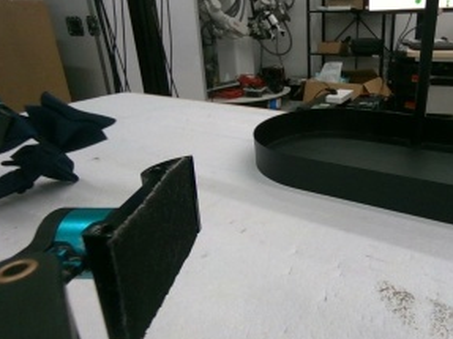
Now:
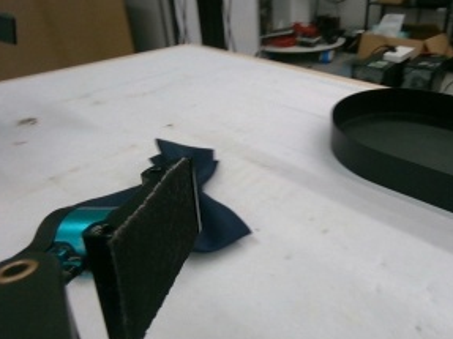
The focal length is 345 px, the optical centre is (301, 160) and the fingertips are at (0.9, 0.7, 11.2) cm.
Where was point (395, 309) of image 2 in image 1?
[305, 286]
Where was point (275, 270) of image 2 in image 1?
[191, 267]
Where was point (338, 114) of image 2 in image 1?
[261, 133]
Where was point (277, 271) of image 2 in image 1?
[192, 268]
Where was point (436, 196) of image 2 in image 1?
[353, 192]
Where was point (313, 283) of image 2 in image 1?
[227, 274]
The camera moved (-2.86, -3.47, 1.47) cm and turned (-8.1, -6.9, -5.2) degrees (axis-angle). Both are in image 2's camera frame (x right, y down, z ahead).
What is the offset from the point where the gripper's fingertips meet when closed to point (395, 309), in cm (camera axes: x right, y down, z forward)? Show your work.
Match in image 1: (305, 286)
Lens distortion: small
Without the rotation = (305, 286) rotated by (8.1, 6.9, 5.2) degrees = (337, 235)
Shift in y = 235 − 309 = -74 px
Pixels from centre = 235 − 160 = 75 px
Depth = (focal length × move down − pixels from centre × move ahead) ÷ shift = (345 × (-3.47) − 75 × 1.47) ÷ (-74) = (-1197.15 − 110.25) ÷ (-74) = -1307.4 ÷ (-74) = 17.7 cm
Right of the camera ≈ 4.9 cm
Down from the camera ≈ 7.8 cm
From the fingertips = (right, down, depth) − fingertips = (4.9, 7.8, 17.7) − (0.9, 0.7, 11.2) = (4.0, 7.1, 6.5) cm
Is that point where the fingertips would close? no
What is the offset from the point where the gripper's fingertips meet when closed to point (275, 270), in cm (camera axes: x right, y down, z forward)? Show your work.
Match in image 1: (191, 267)
Lens distortion: small
Without the rotation = (191, 267) rotated by (8.1, 6.9, 5.2) degrees = (231, 205)
Shift in y = 205 − 270 = -65 px
Pixels from centre = 205 − 160 = 45 px
Depth = (focal length × move down − pixels from centre × move ahead) ÷ shift = (345 × (-3.47) − 45 × 1.47) ÷ (-65) = (-1197.15 − 66.15) ÷ (-65) = -1263.3 ÷ (-65) = 19.4 cm
Right of the camera = (x − centre x) × depth ÷ focal length = (275 − 301) × 19.4 ÷ 345 = -1.5 cm
Down from the camera = (y − centre y) × depth ÷ focal length = (270 − 160) × 19.4 ÷ 345 = 6.2 cm
From the fingertips = (right, down, depth) − fingertips = (-1.5, 6.2, 19.4) − (0.9, 0.7, 11.2) = (-2.4, 5.5, 8.2) cm
Is that point where the fingertips would close? no
